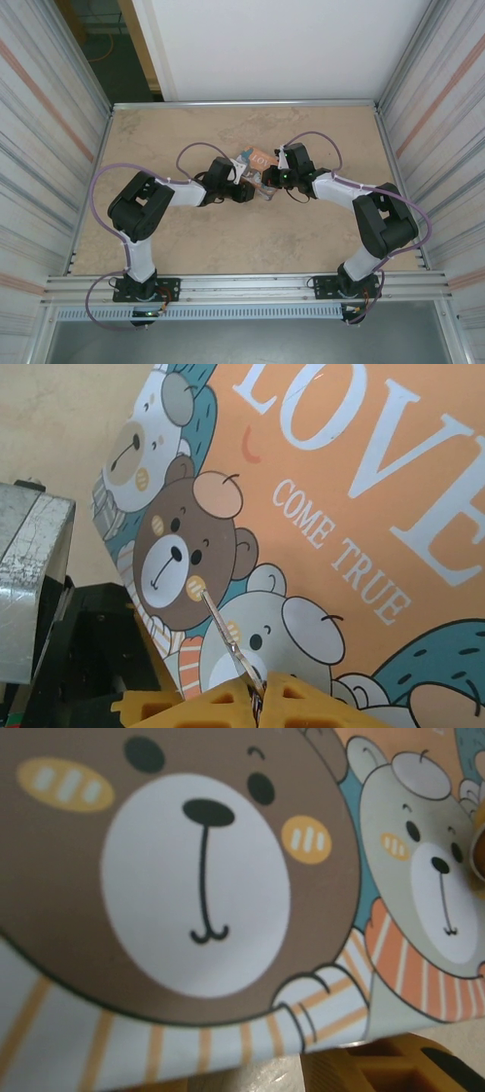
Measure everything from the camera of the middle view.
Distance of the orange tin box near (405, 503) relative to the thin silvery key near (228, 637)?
Roughly 0.055 meters.
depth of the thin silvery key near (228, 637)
About 0.101 meters from the camera.
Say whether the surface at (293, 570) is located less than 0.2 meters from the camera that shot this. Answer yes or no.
yes
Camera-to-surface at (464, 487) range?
It's roughly 0.070 meters from the lens.
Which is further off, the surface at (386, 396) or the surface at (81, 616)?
I'd go with the surface at (81, 616).
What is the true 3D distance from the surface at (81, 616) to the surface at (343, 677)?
Just about 0.112 meters.
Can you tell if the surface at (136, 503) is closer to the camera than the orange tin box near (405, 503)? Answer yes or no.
no
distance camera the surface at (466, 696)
Roughly 0.069 meters.
